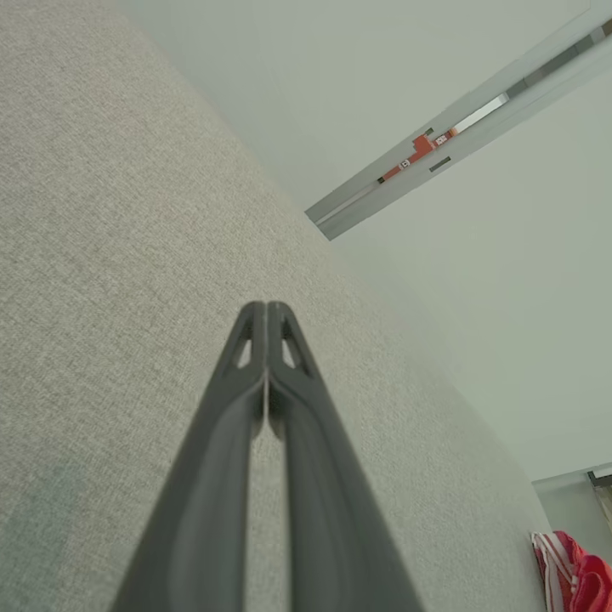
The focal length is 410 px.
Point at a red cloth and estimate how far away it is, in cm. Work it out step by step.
Position in the image: (579, 576)
Endpoints: (543, 580), (608, 565)
Apparent size = √((608 − 543)² + (580 − 565)²) = 67 px
Physical size ≈ 6.5 cm
Distance from the camera = focal length × physical size ÷ apparent size = 410 × 6.5 ÷ 67 = 39.8 cm
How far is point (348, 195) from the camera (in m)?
0.741
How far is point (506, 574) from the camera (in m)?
0.379
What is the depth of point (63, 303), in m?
0.177
